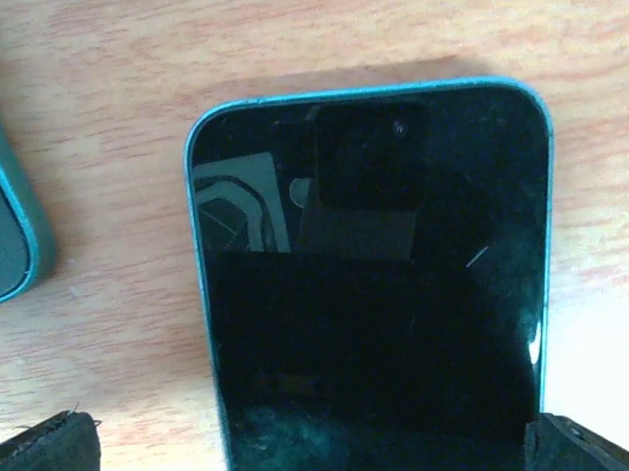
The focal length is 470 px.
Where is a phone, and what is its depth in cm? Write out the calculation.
Location: (370, 223)
Edges: (206, 322), (545, 322)
Size in the image = 545 - 206 = 339 px
Physical size: about 7.1 cm
Depth = focal length * physical size / size in the image = 470 * 7.1 / 339 = 9.8 cm
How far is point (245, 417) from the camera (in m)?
0.105
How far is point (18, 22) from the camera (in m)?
0.098
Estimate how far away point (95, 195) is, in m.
0.105
